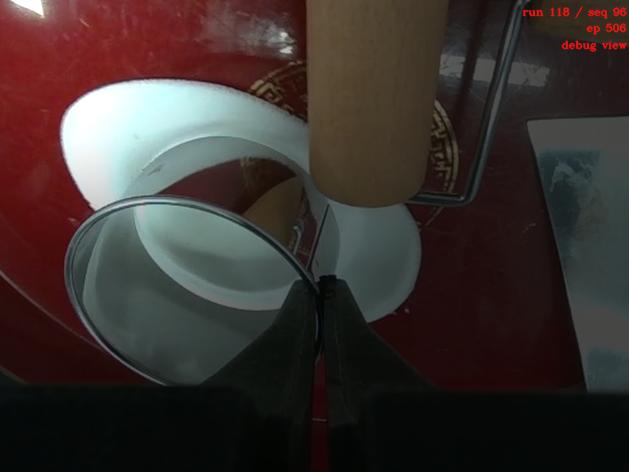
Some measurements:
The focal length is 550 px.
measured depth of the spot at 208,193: 134 millimeters.
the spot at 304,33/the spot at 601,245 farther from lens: The spot at 601,245.
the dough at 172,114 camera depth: 157 millimeters.
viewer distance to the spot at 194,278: 170 millimeters.
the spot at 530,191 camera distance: 163 millimeters.
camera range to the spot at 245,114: 154 millimeters.
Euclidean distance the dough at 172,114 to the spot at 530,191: 108 millimeters.
